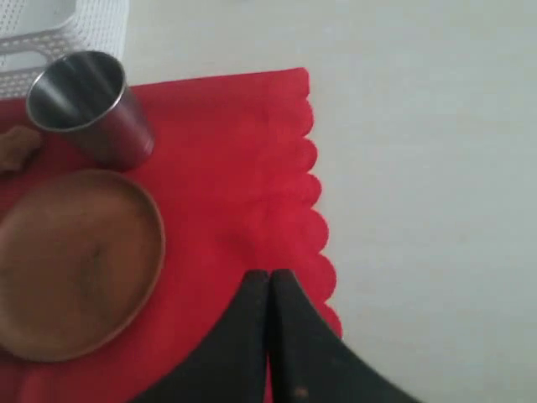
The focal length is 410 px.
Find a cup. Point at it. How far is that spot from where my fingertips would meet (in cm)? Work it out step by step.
Where the fingertips would meet: pixel (272, 301), depth ≈ 12.0 cm
Cup: pixel (80, 100), depth ≈ 34.6 cm
Forward = object depth − fingertip depth = 34.6 − 12.0 = 22.6 cm
Right of the fingertips ≈ -15.6 cm
Down from the fingertips ≈ -10.4 cm
Straight-line distance = √(forward² + right² + down²) = √(22.6² + (-15.6)² + (-10.4)²) = 29.4 cm
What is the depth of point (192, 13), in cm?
45.3
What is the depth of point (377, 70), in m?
0.38
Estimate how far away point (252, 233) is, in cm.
31.2
